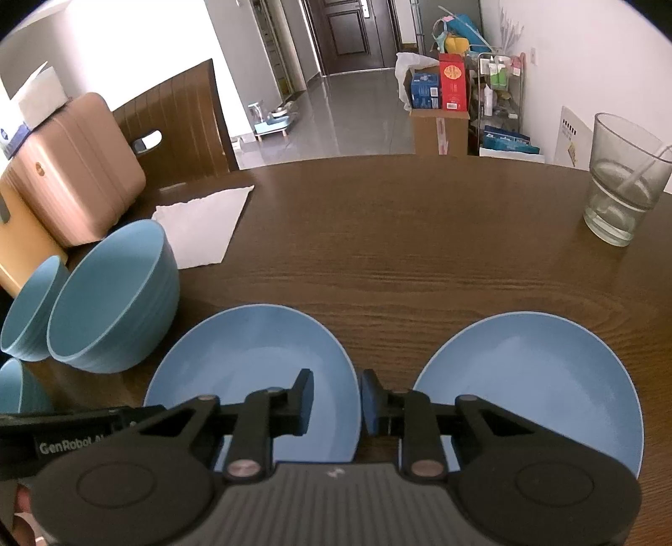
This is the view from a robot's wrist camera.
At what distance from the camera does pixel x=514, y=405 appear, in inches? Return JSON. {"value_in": 5.9}
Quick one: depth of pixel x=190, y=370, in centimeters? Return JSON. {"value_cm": 19.7}
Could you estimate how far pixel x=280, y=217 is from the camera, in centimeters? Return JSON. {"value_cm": 31.4}
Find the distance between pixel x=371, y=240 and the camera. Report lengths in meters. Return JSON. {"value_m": 0.266}
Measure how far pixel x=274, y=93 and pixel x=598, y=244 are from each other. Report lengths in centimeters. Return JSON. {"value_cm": 329.4}
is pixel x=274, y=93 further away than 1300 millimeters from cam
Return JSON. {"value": true}
